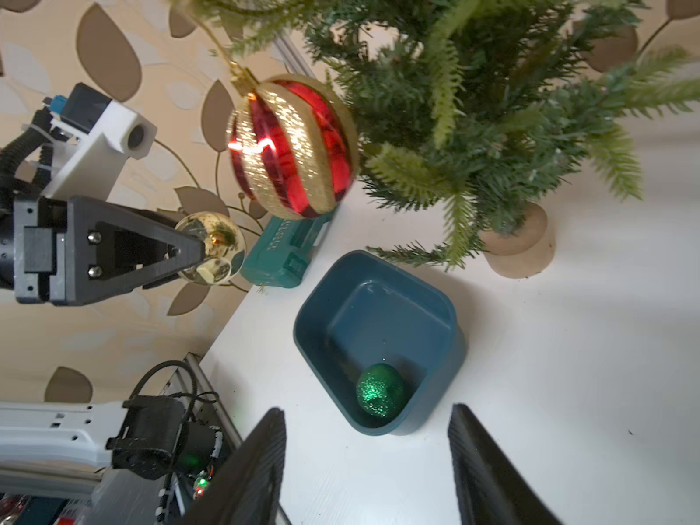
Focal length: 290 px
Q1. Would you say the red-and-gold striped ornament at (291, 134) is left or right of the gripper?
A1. Left, no doubt.

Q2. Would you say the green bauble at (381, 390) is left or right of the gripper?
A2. Right, no doubt.

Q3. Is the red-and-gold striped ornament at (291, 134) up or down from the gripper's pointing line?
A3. It's up in the gripper's frame.

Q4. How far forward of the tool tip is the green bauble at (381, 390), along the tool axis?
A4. I'd say 169 mm.

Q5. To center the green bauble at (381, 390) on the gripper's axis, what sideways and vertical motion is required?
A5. Go 24 mm right and 181 mm down.

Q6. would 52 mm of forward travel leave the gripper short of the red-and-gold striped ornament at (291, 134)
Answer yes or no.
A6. Yes

